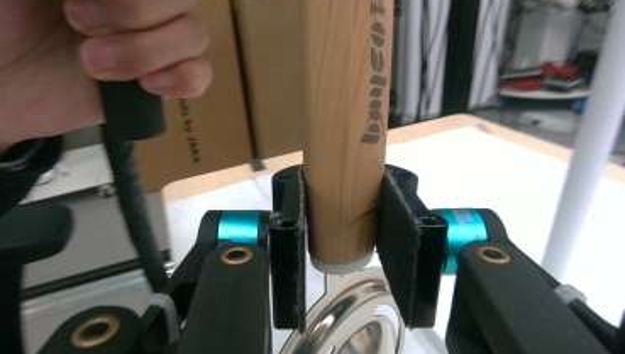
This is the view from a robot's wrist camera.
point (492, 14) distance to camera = 2392 mm
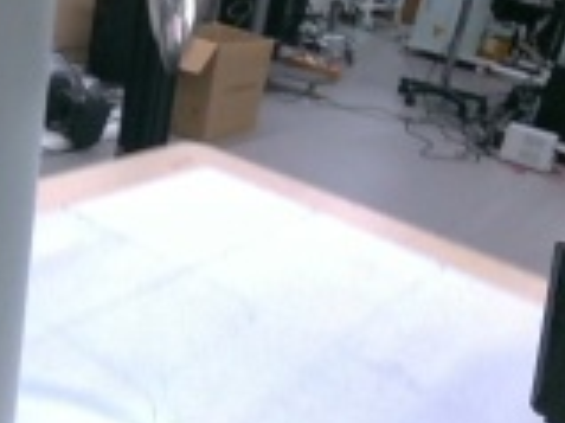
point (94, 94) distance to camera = 2485 mm
